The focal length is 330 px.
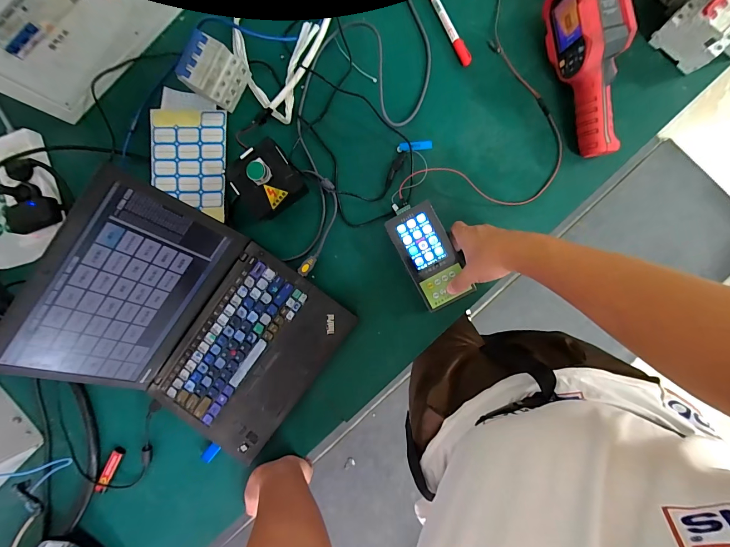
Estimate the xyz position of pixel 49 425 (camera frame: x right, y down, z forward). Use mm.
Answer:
(-552, 266, 573)

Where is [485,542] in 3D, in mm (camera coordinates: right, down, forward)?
(82, 183, 223)

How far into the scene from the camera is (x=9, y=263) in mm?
576

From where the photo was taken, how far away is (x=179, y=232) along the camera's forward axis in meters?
0.45

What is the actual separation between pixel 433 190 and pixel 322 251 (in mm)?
199

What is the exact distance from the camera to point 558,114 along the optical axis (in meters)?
0.49

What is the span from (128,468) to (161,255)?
394 mm

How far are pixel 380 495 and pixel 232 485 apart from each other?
38.97 inches

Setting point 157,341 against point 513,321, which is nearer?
point 157,341

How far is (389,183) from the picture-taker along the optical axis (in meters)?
0.51

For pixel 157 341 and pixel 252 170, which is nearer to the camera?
pixel 252 170

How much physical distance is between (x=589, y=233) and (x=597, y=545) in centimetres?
138.1

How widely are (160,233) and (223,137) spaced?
19.6 cm

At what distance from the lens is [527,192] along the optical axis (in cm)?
50.0

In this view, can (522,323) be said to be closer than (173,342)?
No

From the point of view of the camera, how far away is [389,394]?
4.458 ft

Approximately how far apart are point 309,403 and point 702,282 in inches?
18.82

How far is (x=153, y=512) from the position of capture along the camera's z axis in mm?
556

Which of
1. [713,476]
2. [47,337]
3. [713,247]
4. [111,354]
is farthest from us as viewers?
[713,247]

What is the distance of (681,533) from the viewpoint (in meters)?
0.17

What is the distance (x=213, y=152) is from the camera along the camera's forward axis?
0.53 metres

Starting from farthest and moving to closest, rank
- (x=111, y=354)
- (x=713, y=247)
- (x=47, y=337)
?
(x=713, y=247) > (x=111, y=354) > (x=47, y=337)

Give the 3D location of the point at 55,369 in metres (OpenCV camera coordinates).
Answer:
(-0.428, 0.134, 0.454)
